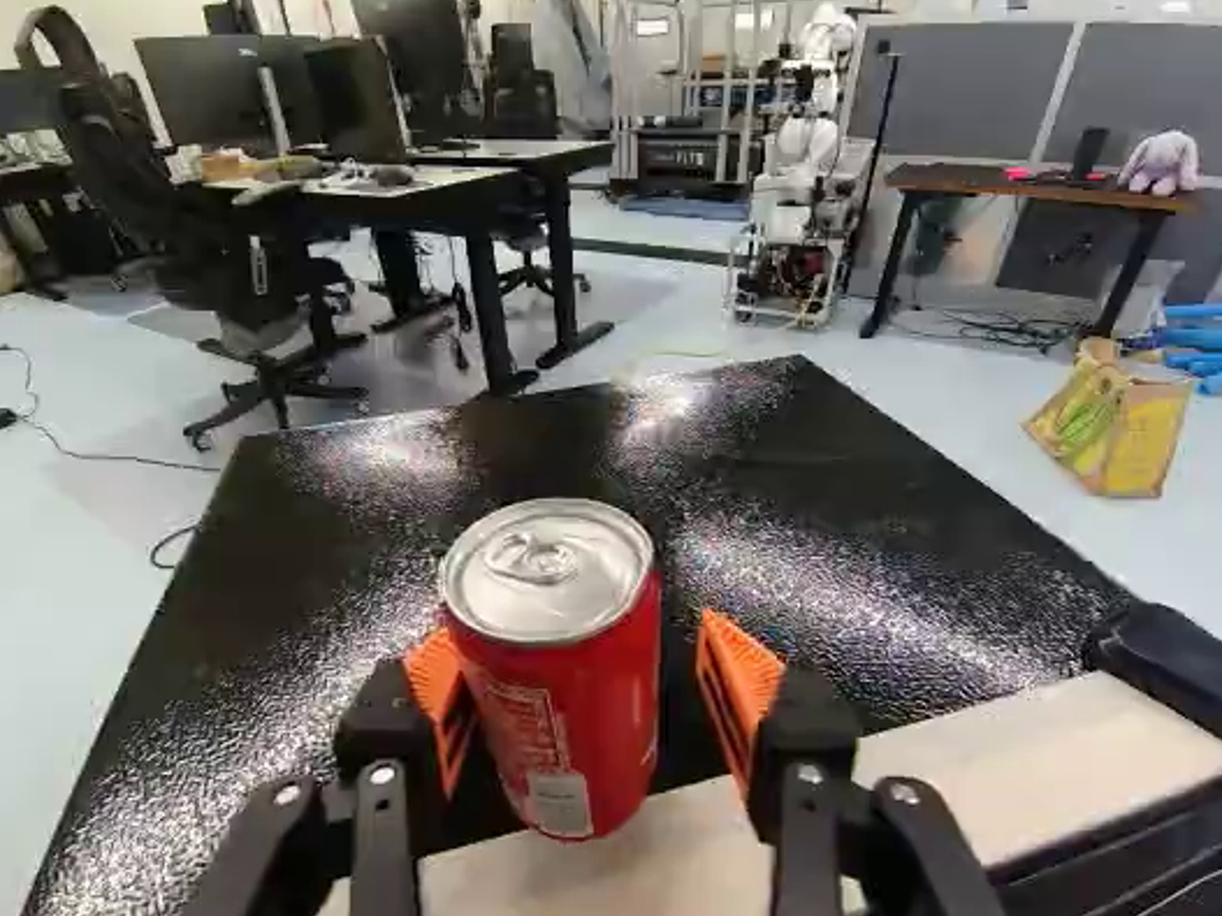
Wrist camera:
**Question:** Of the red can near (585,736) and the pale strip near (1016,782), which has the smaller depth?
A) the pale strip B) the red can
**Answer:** B

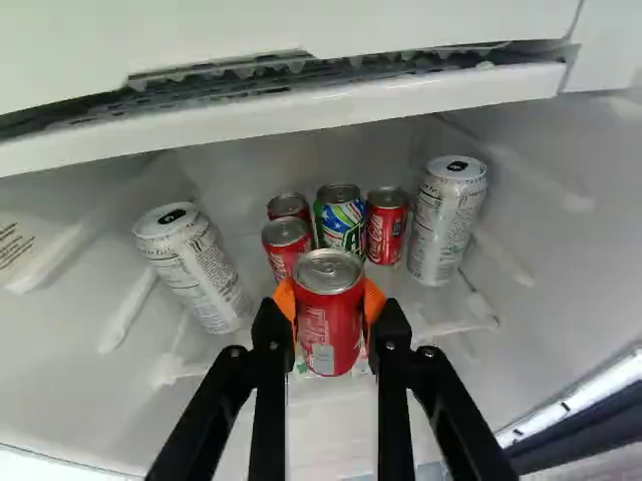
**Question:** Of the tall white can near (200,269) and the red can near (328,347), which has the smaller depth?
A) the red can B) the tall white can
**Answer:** A

